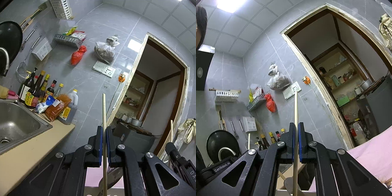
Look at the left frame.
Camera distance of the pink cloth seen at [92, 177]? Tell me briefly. Close to 226 mm.
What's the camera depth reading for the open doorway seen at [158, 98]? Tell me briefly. Around 1561 mm.
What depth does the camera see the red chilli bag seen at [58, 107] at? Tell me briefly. Roughly 565 mm from the viewpoint.
